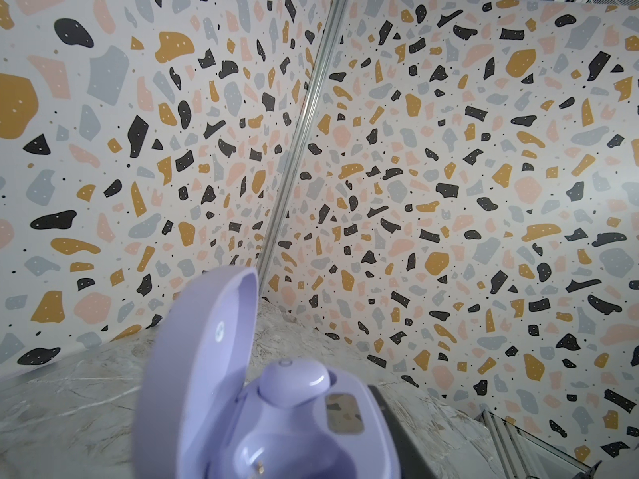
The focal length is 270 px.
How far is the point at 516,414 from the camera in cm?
69.9

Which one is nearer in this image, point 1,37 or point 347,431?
point 347,431

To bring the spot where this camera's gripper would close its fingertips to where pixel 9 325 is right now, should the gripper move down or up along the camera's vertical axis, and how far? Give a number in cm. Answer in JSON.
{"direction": "down", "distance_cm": 5.3}

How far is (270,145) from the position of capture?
738 mm

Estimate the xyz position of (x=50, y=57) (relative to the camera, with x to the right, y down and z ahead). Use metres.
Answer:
(-0.307, -0.195, 0.298)

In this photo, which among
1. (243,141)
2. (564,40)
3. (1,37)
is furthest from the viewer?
(564,40)

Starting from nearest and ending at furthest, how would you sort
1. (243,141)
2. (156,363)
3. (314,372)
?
(156,363), (314,372), (243,141)

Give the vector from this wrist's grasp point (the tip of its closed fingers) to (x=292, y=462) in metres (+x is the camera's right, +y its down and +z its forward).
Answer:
(0.000, -0.004, -0.028)

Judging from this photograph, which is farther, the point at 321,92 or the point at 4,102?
the point at 321,92

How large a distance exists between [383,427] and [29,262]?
0.48 meters

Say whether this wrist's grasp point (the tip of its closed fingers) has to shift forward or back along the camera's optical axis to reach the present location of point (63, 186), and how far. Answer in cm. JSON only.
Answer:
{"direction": "forward", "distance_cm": 25.3}

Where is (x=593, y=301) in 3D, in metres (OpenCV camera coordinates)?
(0.629, 0.135, 0.651)

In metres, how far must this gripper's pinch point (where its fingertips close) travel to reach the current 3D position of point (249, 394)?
0.02

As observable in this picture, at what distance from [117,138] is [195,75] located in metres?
0.17

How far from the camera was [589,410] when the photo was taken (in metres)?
0.65

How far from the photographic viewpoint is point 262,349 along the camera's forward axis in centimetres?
59.7

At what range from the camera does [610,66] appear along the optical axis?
0.65 meters

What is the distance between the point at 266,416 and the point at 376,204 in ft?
2.51

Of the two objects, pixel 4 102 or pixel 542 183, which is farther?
pixel 542 183

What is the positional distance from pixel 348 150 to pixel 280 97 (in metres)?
0.24

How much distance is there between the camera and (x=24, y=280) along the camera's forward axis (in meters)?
0.34

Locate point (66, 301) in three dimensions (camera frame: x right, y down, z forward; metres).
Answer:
(-0.393, 0.089, 0.389)

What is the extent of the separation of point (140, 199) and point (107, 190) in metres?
0.06

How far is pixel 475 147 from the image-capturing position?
0.73 metres

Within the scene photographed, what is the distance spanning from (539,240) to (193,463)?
2.760ft

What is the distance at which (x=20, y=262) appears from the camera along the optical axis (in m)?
0.33

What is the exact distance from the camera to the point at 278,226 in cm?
88.0
